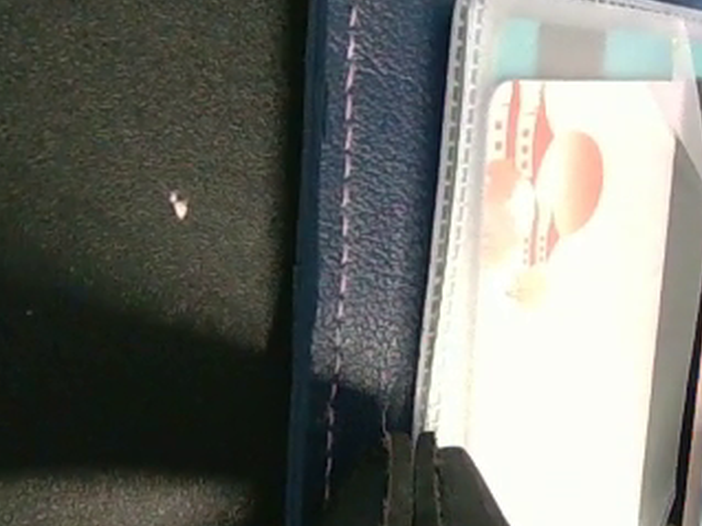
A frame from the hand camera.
[request] How far does the camera sit from the spot at pixel (395, 346)?
[reply] Around 94 mm.
[request] How far does the camera sit from the spot at pixel (582, 518)?
[reply] Around 119 mm.
[request] How far does the camera sit from the navy cover at (357, 185)?
[reply] Around 87 mm.
[request] How far does the camera sit from the spot at pixel (86, 373)?
[reply] Around 78 mm.
[request] How far does the camera sit from the spot at pixel (676, 205)?
[reply] Around 116 mm.
[request] How far does the camera sit from the spot at pixel (573, 522)?
[reply] Around 118 mm.
[request] How much distance separates the camera from the spot at pixel (511, 428)?
[reply] Around 106 mm.
